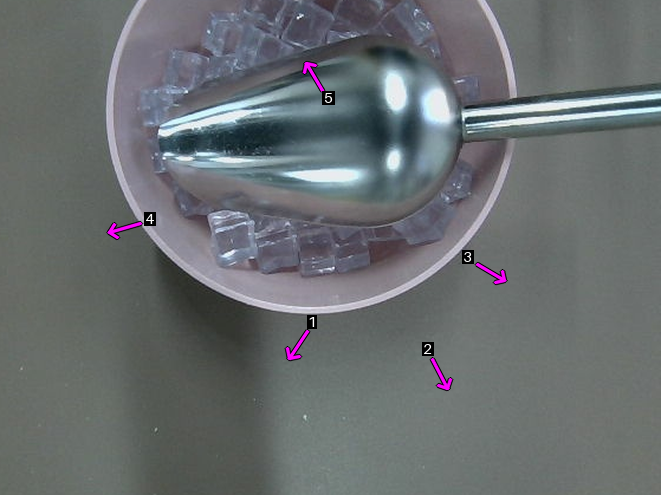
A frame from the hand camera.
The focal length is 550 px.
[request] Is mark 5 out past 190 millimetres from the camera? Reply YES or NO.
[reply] YES.
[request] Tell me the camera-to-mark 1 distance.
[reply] About 361 millimetres.
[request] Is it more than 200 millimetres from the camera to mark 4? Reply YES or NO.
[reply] YES.
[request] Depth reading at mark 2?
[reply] About 365 millimetres.
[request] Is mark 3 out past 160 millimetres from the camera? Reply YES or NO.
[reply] YES.
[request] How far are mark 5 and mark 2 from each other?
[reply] About 227 millimetres.
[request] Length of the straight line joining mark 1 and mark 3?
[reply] About 151 millimetres.
